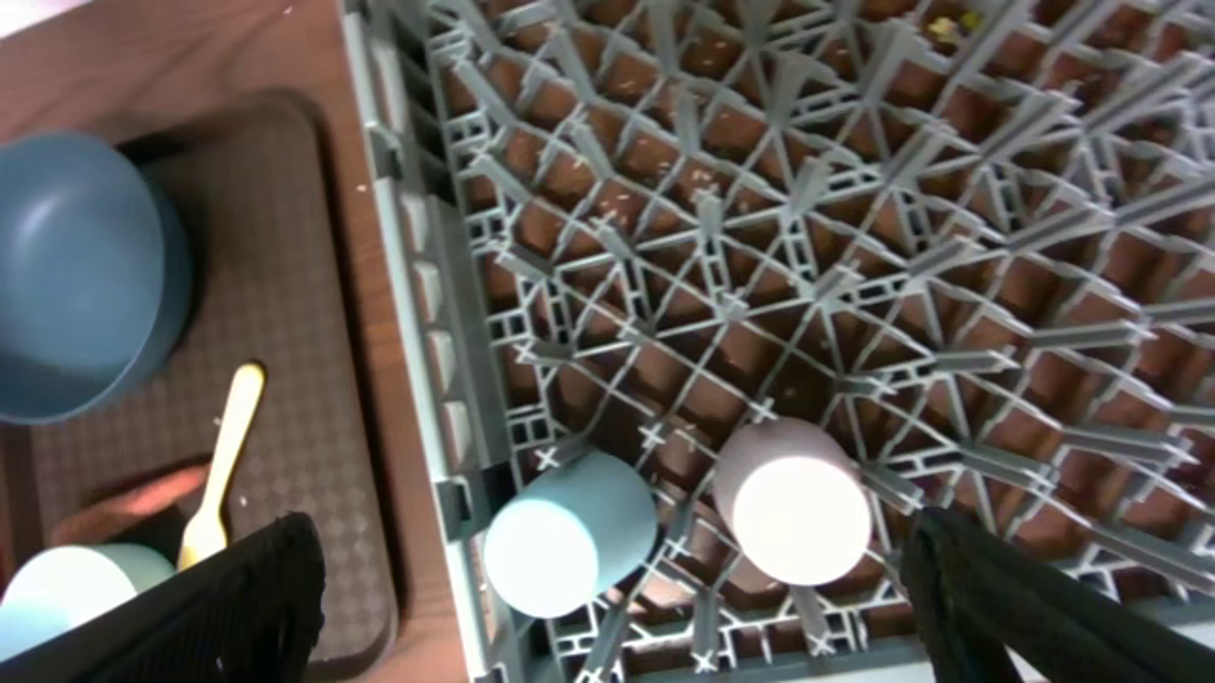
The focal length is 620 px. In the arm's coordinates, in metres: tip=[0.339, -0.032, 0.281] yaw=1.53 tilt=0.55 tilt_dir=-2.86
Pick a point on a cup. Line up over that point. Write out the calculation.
Cup: at (572, 534)
Where the gripper would land: (691, 439)
Gap right in the picture ≈ -0.049 m
Gap up in the picture ≈ -0.038 m
Picture right, in the arm's axes = (cos(yaw), sin(yaw)) = (cos(1.53), sin(1.53)) = (0.041, 0.999)
Picture up, in the arm's axes = (-sin(yaw), cos(yaw)) = (-0.999, 0.041)
Move = gap right × picture right + gap up × picture up = -0.049 × (0.041, 0.999) + (-0.038) × (-0.999, 0.041) = (0.036, -0.051) m
New position = tip + move = (0.339, -0.032) + (0.036, -0.051) = (0.375, -0.083) m
Length of the move = √(0.036² + (-0.051)²) = 0.062 m
Already lined up (within 0.02 m)? 0.062 ≥ 0.02, so no
